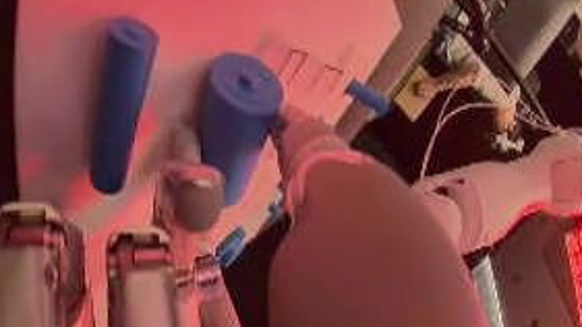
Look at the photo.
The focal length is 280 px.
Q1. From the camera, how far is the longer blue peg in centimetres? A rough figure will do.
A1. 7 centimeters.

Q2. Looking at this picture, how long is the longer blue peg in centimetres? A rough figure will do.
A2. 5 centimeters.

